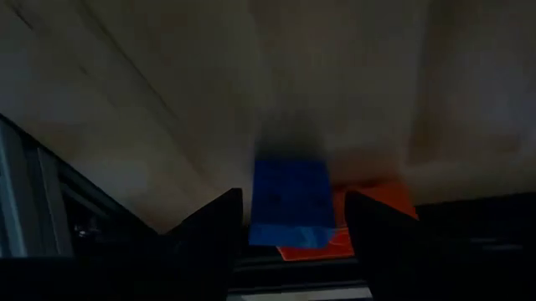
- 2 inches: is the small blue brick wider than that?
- no
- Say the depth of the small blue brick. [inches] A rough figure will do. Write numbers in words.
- four inches
